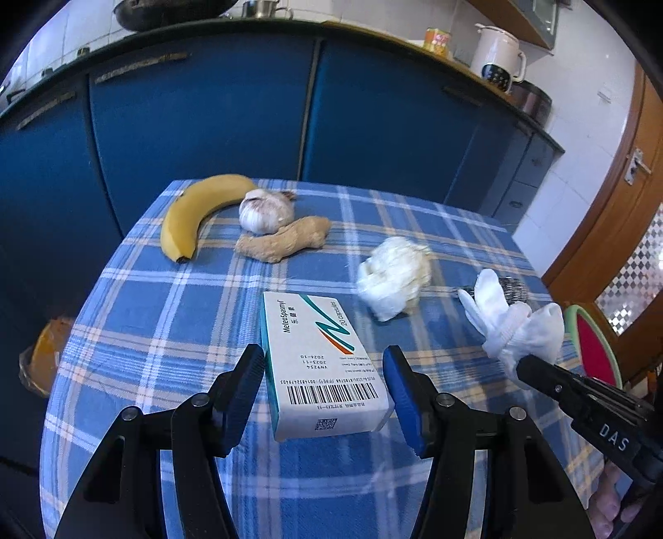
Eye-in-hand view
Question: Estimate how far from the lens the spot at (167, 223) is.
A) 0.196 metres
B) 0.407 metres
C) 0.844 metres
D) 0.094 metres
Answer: A)

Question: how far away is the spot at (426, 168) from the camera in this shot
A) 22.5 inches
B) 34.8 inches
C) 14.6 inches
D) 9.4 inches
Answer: A)

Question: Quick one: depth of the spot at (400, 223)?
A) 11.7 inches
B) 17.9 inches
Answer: A)

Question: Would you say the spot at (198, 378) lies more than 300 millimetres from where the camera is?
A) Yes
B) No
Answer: B)

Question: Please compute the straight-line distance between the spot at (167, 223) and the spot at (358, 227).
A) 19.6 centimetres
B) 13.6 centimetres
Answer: A)

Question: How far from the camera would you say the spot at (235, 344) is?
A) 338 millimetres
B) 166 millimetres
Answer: B)

